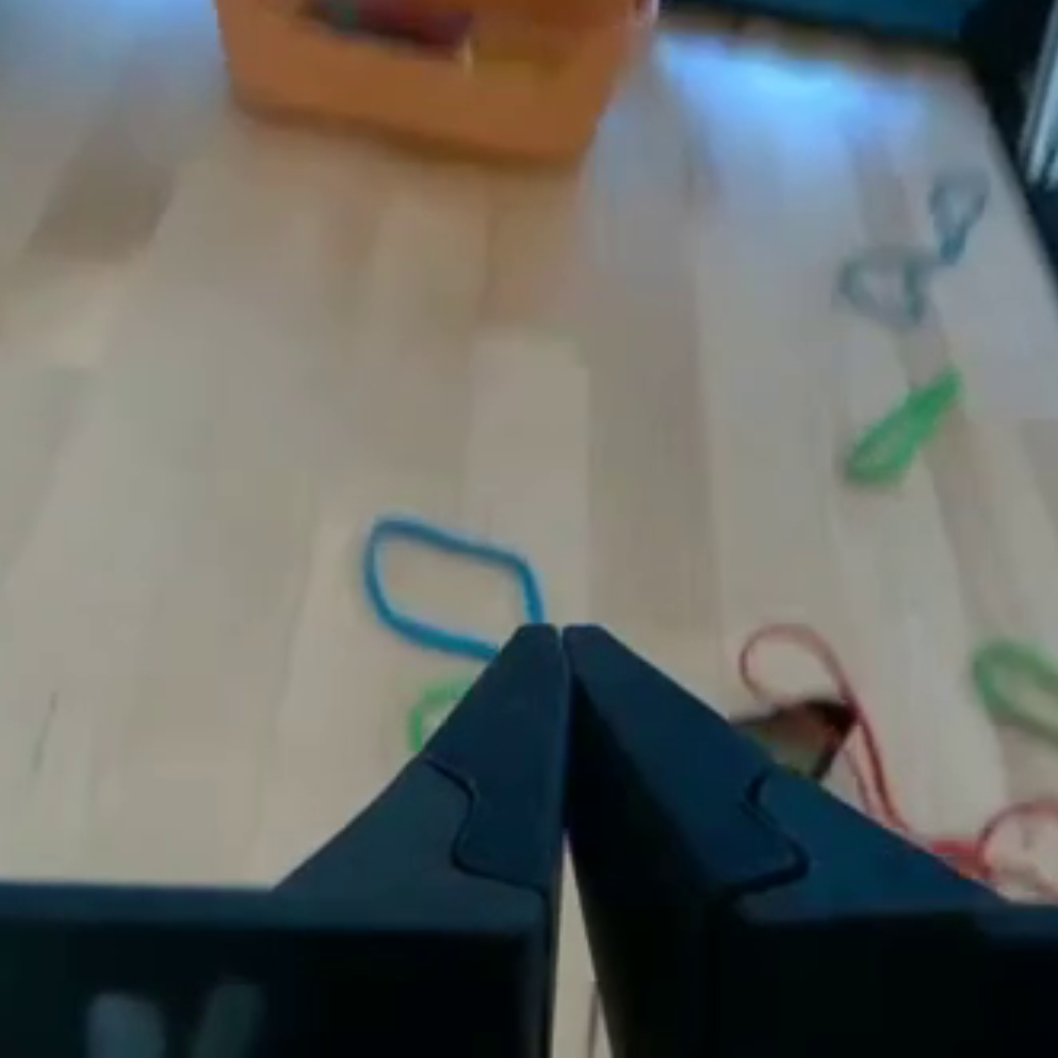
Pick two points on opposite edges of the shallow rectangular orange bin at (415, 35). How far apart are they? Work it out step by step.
Physical size ≈ 18.5 cm
Endpoints: (222, 35), (644, 35)
Apparent size = 644 − 222 = 422 px
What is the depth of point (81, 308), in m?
0.40
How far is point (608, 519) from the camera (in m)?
0.38
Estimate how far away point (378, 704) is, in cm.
32.0
